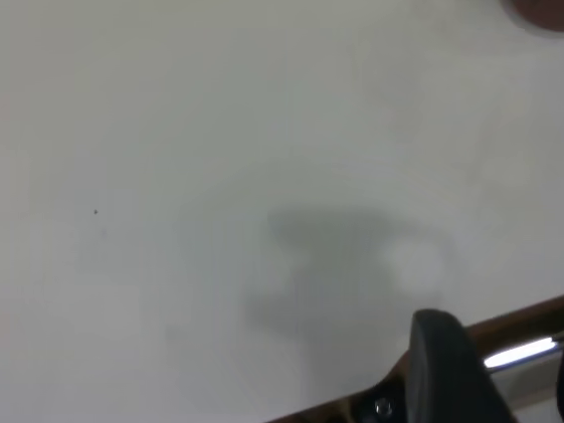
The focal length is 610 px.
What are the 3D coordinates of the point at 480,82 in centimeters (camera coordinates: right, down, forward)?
(16.6, -10.8, 52.2)

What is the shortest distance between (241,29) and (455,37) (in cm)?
18.5

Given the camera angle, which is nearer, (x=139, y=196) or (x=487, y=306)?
(x=487, y=306)

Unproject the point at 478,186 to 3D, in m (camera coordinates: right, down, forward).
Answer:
(0.165, -0.021, 0.523)

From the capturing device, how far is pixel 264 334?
55.0 cm

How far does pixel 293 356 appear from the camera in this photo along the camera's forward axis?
546mm

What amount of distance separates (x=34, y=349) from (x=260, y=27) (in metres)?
0.365

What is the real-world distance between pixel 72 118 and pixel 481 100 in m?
0.365

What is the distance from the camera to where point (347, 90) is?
53.8 centimetres

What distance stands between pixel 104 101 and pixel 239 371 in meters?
0.277

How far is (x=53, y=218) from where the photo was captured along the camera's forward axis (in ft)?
1.898

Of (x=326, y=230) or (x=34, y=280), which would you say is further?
(x=34, y=280)

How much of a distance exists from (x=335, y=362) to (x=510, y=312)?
152 mm

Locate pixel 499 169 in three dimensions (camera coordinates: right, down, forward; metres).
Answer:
(0.181, -0.035, 0.520)

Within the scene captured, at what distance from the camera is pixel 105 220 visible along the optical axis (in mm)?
571

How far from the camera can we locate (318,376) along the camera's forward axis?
0.542 meters

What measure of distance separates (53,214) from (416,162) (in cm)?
33.6

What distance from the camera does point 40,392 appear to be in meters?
0.580

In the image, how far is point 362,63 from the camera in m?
0.536

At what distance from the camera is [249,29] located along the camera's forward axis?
0.550m
